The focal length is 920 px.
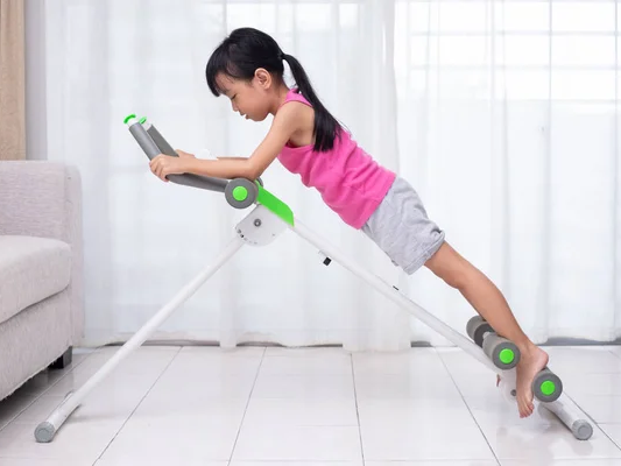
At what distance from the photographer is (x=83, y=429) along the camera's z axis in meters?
2.09

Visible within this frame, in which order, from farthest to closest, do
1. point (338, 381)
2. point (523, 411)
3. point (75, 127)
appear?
point (75, 127)
point (338, 381)
point (523, 411)

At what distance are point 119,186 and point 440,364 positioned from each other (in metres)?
1.20

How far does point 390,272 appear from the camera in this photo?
9.83 ft

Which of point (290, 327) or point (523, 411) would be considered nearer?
point (523, 411)

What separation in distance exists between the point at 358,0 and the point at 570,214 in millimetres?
993

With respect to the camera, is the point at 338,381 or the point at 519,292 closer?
the point at 338,381

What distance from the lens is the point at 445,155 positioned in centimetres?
304

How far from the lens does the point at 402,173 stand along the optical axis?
3052mm

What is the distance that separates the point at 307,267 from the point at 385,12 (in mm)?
861

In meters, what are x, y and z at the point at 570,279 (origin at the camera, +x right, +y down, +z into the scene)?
(0.87, 0.15, 3.10)

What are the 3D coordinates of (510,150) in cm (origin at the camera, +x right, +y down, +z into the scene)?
(66, -27, 305)

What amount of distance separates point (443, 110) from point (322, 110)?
974 mm

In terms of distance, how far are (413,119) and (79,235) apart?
44.5 inches

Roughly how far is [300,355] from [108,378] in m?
0.62

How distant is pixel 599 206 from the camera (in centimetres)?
307

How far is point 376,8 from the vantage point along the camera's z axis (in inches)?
117

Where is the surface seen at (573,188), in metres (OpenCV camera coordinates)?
(0.87, -0.15, 3.07)

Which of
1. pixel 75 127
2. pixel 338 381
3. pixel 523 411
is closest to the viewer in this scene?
pixel 523 411

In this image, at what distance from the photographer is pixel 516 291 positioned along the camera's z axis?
3.08 m

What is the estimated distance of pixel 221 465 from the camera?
1.87 metres

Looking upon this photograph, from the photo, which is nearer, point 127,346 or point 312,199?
point 127,346

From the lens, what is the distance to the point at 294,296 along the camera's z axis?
307 cm
